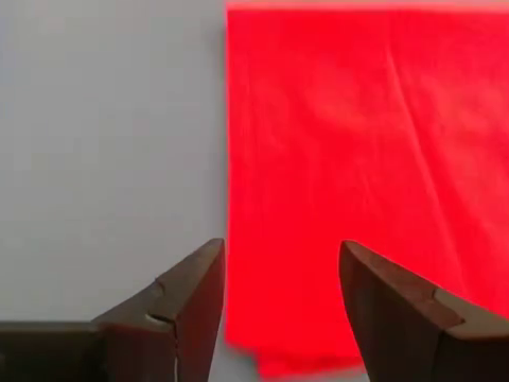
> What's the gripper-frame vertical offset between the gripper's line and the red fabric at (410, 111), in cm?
2.9 centimeters up.
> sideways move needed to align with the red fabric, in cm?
8.1 centimeters right.
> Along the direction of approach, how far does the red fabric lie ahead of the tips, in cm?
10.9 centimeters.
